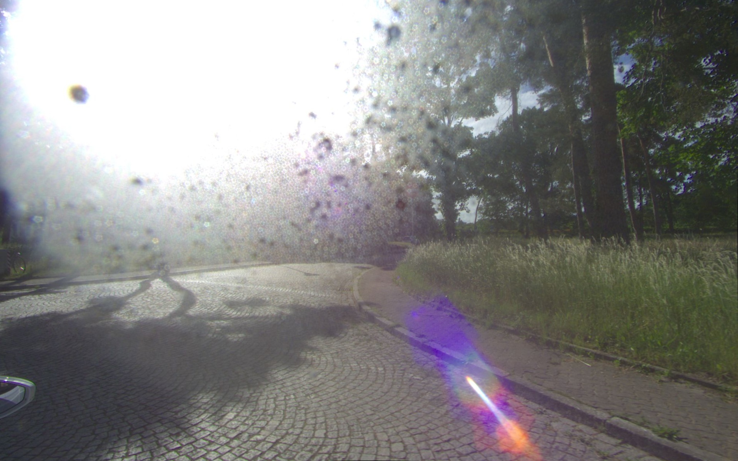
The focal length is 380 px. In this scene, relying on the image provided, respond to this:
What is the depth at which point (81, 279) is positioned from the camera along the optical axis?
530 inches

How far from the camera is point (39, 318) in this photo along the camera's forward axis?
23.3 feet

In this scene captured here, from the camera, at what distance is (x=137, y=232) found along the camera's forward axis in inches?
1965

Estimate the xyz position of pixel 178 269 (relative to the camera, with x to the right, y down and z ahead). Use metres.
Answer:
(-8.45, 1.35, 16.72)

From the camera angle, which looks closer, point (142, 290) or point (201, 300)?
point (201, 300)

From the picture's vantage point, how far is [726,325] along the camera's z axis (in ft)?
13.2

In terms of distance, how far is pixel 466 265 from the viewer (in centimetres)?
874

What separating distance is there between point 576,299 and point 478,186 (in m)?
16.7

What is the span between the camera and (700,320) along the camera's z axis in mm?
4264

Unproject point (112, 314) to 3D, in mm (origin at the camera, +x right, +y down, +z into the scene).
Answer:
(-5026, 1446, 7370)

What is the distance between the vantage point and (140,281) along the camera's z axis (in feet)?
41.9

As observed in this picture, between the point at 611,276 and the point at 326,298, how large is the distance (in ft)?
20.3

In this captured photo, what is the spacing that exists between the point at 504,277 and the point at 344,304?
149 inches

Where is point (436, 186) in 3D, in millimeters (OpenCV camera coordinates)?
(3786, -2756, 21245)

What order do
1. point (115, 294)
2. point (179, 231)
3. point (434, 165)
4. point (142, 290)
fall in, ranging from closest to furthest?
point (115, 294) < point (142, 290) < point (434, 165) < point (179, 231)

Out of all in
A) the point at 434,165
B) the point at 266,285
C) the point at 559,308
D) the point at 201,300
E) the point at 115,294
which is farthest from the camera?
the point at 434,165

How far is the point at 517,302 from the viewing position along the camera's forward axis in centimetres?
628

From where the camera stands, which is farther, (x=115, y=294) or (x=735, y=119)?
(x=115, y=294)

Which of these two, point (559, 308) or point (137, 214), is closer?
point (559, 308)

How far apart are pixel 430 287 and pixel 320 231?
41.1m

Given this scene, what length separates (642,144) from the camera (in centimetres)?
3711

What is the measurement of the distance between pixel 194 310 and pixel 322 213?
41767 mm

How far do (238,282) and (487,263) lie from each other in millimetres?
7998
